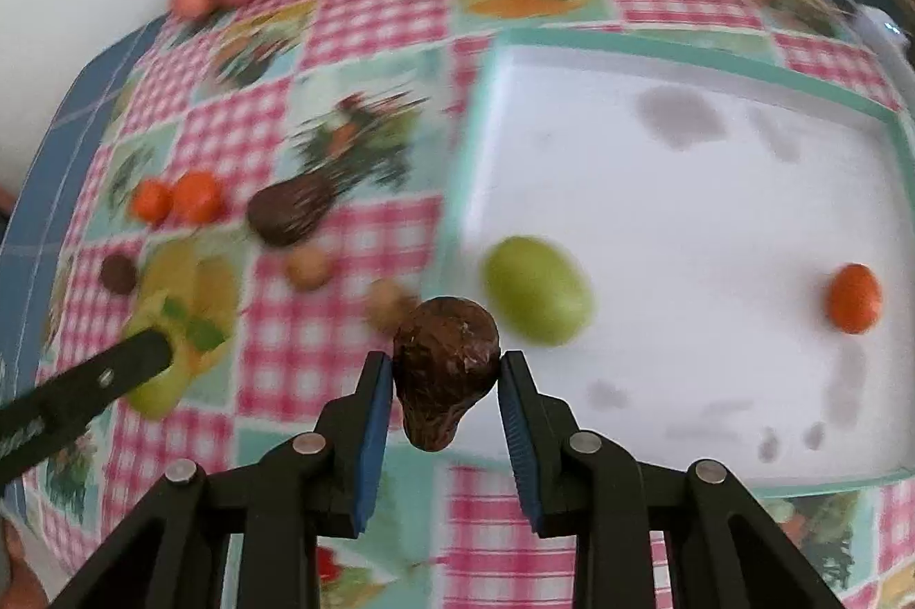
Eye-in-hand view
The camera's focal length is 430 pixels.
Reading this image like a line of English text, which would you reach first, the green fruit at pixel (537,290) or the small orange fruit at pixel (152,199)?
The small orange fruit.
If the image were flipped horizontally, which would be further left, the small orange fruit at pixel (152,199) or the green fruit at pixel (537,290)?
The green fruit.
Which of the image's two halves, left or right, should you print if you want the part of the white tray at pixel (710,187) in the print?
Right.
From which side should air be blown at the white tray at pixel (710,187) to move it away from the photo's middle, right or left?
Left.
